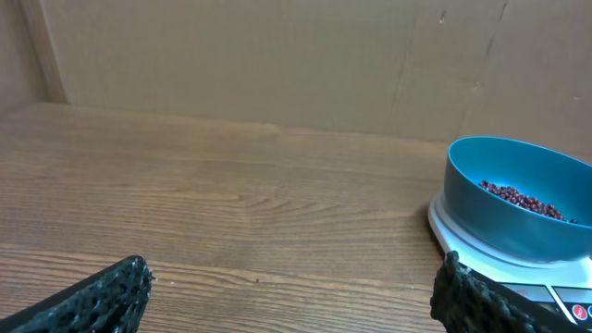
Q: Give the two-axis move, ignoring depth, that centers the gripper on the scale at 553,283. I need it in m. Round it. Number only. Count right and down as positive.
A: (+0.24, +0.15)
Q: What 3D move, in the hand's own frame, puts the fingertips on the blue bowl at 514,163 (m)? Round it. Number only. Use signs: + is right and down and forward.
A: (+0.27, +0.09, +0.27)
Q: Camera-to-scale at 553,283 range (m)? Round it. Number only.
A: 0.28
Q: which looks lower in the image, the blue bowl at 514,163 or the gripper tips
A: the gripper tips
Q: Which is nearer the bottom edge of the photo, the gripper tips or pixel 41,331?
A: pixel 41,331
